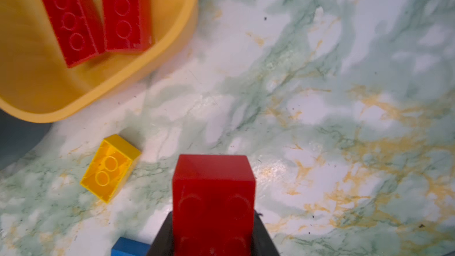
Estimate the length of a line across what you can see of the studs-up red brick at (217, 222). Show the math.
True span ≈ 3.0 cm
Edge pixels: (173, 222), (253, 222)
Span in pixels = 253 − 173 = 80 px
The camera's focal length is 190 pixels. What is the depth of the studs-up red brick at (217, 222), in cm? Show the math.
Depth = focal length × true span / span in pixels = 190 × 3.0 / 80 = 7.1 cm
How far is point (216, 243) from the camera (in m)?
0.074
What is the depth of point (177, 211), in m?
0.072
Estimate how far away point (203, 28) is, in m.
0.171
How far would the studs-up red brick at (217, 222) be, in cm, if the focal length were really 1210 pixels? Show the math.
Depth = focal length × true span / span in pixels = 1210 × 3.0 / 80 = 45.4 cm
